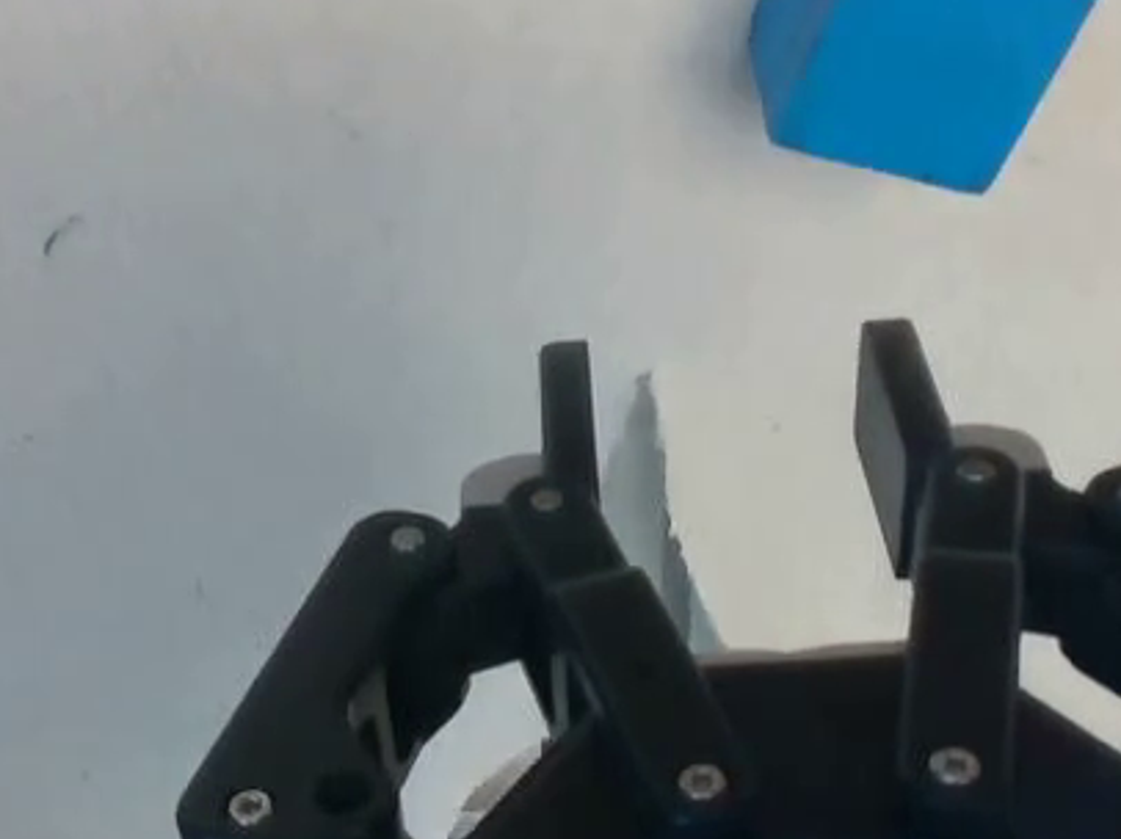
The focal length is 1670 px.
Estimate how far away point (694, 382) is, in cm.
45.2
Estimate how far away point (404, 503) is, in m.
0.484
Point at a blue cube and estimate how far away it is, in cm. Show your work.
Position in the image: (918, 56)
Endpoints: (752, 70), (1058, 70)
Apparent span = 1058 - 752 = 306 px
True span ≈ 6.3 cm
Distance = focal length · true span / apparent span = 1670 · 6.3 / 306 = 34.4 cm
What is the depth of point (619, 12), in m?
0.377
